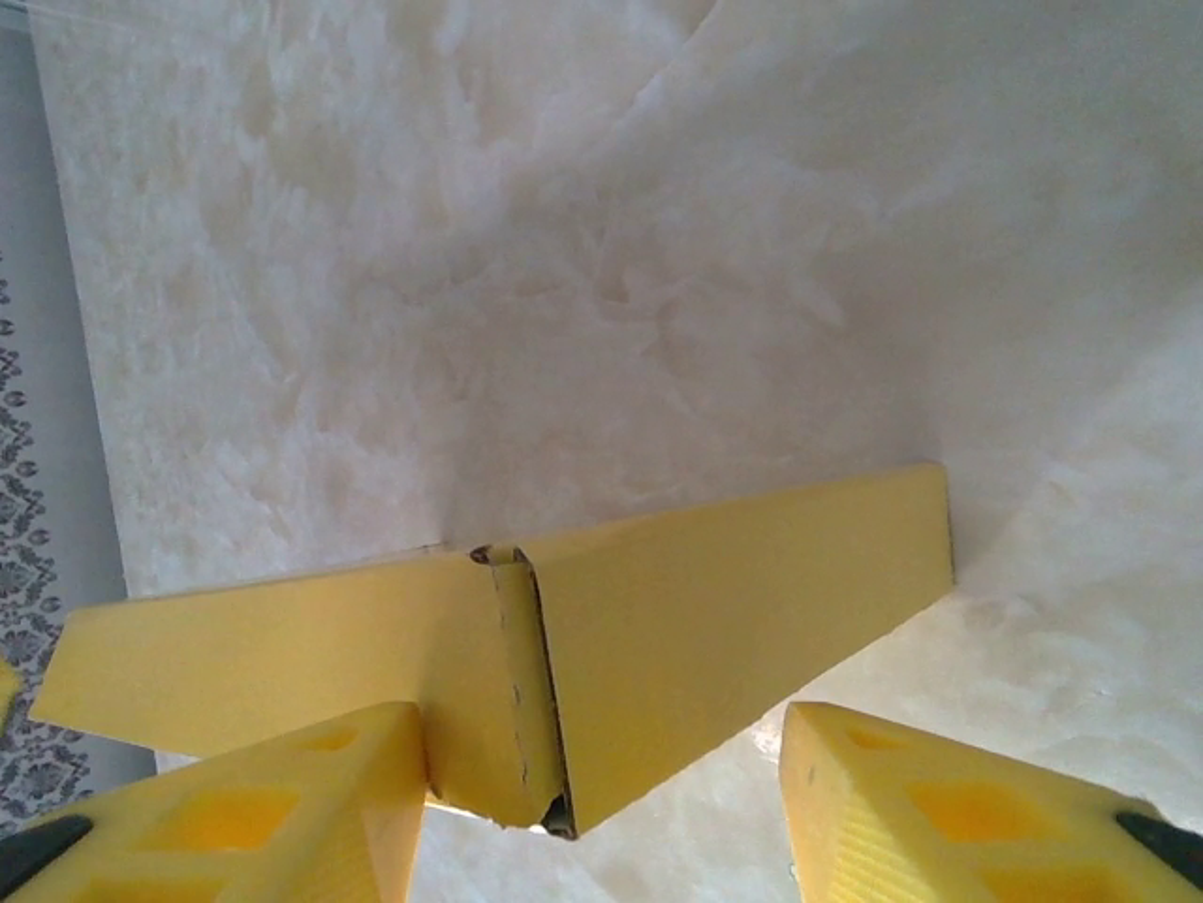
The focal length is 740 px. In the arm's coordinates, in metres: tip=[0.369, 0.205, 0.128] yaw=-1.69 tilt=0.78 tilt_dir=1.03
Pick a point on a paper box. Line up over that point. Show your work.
Paper box: at (734, 601)
Spot straight below the gripper: (606, 739)
Offset right in the picture ≈ 0.003 m
Offset up in the picture ≈ 0.012 m
Picture right, in the arm's axes = (cos(yaw), sin(yaw)) = (cos(-1.69), sin(-1.69)) = (-0.119, -0.993)
Picture up, in the arm's axes = (-sin(yaw), cos(yaw)) = (0.993, -0.119)
Move = offset right × picture right + offset up × picture up = 0.003 × (-0.119, -0.993) + 0.012 × (0.993, -0.119) = (0.012, -0.004) m
Goal = tip + move = (0.369, 0.205) + (0.012, -0.004) = (0.381, 0.201) m
Distance to move = √(0.012² + (-0.004)²) = 0.013 m
Already lined up (within 0.02 m)? 0.013 < 0.02, so yes
